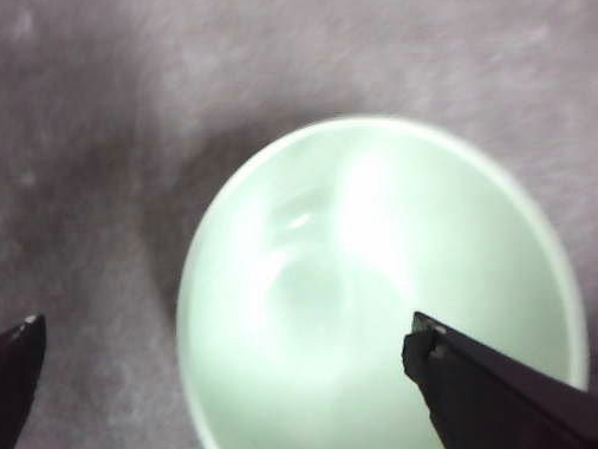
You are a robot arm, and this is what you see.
Sideways adjustment for the green bowl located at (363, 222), in cm? Answer in a sentence. -> The off-center distance of the green bowl from the gripper centerline is 5.5 centimetres right.
By how much should the gripper move forward to bring its tips level with the green bowl, in cm? Answer in a sentence. -> The axial distance from the jaws to the green bowl is 9.0 centimetres.
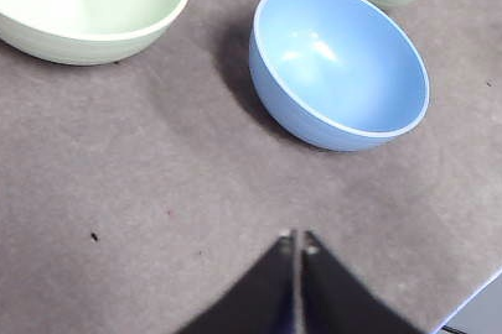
Sideways adjustment for the blue bowl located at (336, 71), in cm? Answer in a sentence. -> The off-center distance of the blue bowl from the gripper centerline is 3.0 centimetres right.
By how much should the gripper move forward to bring its tips level with the blue bowl, in cm? Answer in a sentence. -> The axial distance from the jaws to the blue bowl is 32.1 centimetres.
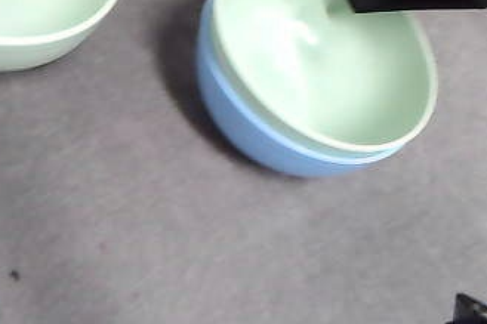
Sideways adjustment for the blue bowl located at (237, 120), in cm? Answer in a sentence. -> The off-center distance of the blue bowl located at (237, 120) from the gripper centerline is 0.7 centimetres right.
By how much should the gripper move forward to bring its tips level with the resting green bowl located at (342, 80), in cm? Answer in a sentence. -> The axial distance from the jaws to the resting green bowl located at (342, 80) is 31.0 centimetres.
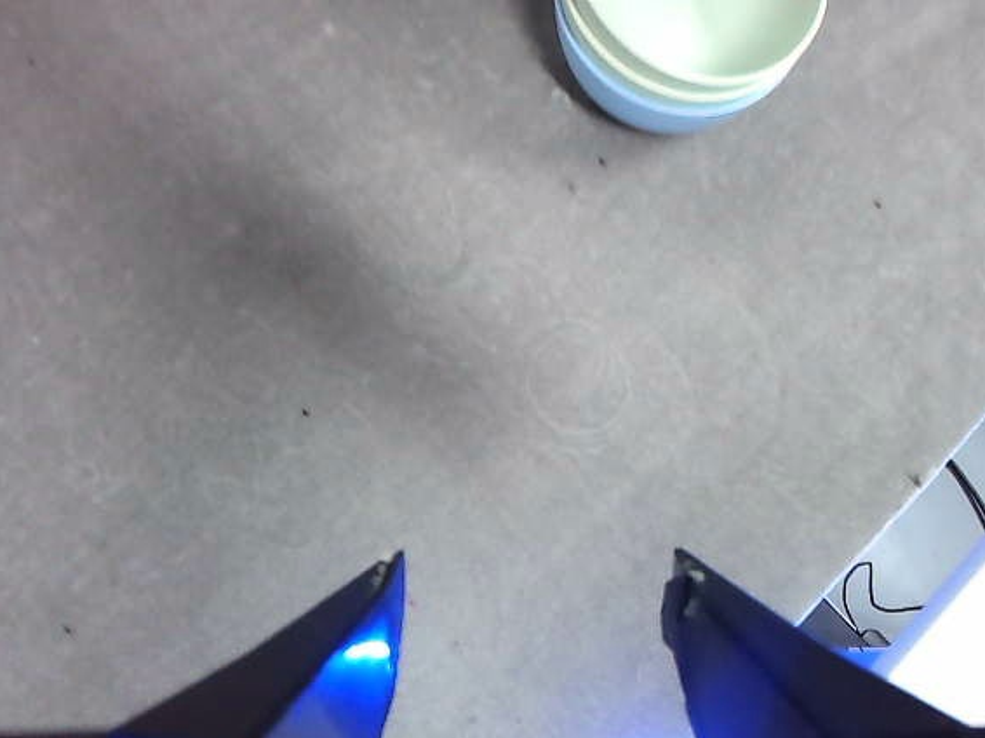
Sideways adjustment for the blue bowl located at (656, 114), in cm? Answer in a sentence. -> The off-center distance of the blue bowl located at (656, 114) from the gripper centerline is 6.5 centimetres right.
By how much should the gripper move forward to bring its tips level with the blue bowl located at (656, 114), in cm? Answer in a sentence. -> The axial distance from the jaws to the blue bowl located at (656, 114) is 34.8 centimetres.
